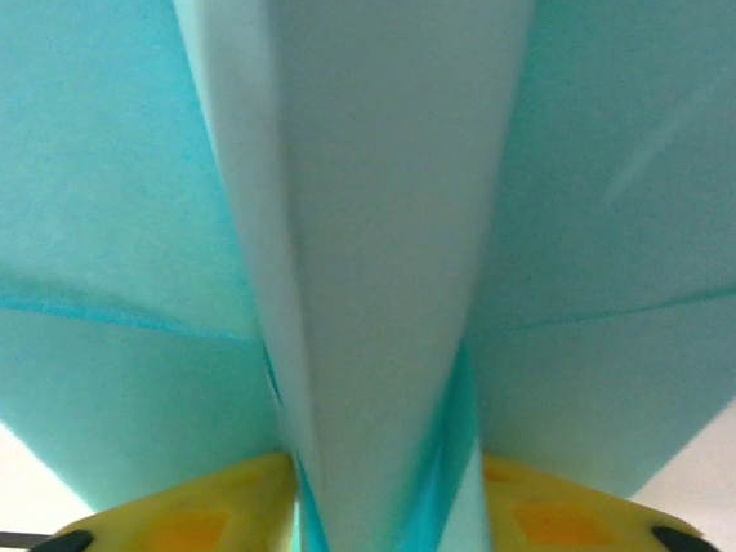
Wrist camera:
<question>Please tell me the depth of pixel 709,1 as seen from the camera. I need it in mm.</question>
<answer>72 mm</answer>
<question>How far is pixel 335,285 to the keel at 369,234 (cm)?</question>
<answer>0.9 cm</answer>
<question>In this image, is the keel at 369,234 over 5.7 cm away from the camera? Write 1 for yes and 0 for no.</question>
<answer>1</answer>
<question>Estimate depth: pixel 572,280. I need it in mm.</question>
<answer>83 mm</answer>
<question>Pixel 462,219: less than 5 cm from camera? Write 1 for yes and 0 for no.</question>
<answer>0</answer>
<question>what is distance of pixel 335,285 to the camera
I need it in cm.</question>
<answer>7.2 cm</answer>
